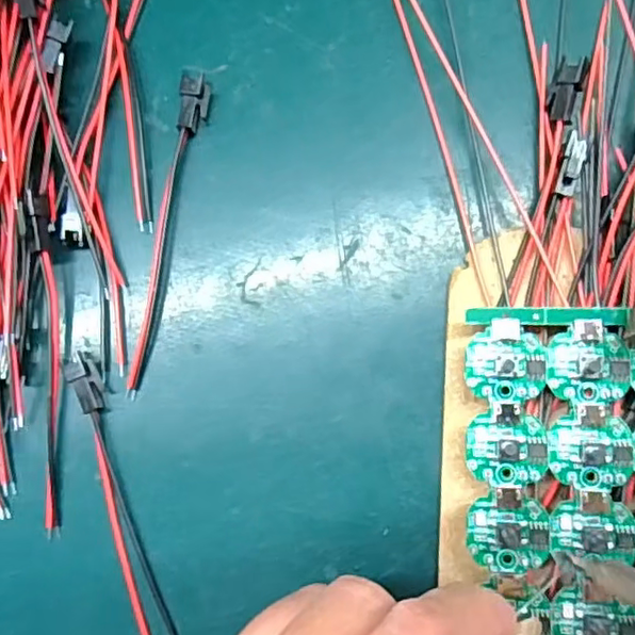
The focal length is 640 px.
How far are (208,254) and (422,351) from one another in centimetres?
7.3

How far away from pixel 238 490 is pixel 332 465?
2.9cm

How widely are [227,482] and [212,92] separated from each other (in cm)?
12.3

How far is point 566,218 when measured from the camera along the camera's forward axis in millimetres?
188

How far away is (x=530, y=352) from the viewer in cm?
17.8

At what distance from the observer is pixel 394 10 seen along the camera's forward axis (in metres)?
0.206

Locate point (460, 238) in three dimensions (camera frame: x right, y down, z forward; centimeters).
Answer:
(4.4, -2.4, 19.6)

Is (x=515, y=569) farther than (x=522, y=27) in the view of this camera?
No

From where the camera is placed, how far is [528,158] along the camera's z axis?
19.7 cm

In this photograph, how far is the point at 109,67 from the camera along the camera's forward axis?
20.5cm

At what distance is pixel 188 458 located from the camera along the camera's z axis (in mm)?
195

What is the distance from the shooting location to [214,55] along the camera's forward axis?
0.211 m

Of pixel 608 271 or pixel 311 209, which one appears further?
pixel 311 209

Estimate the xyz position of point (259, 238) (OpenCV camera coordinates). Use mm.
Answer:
(-18, -25, 202)

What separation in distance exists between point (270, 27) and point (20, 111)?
0.082m

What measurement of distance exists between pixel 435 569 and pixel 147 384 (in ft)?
0.332

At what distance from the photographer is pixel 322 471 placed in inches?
7.53

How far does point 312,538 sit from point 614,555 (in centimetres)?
8.1

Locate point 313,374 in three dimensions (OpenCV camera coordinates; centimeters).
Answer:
(-0.1, 1.7, 19.4)

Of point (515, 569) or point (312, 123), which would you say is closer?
point (515, 569)

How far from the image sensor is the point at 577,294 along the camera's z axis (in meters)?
0.185
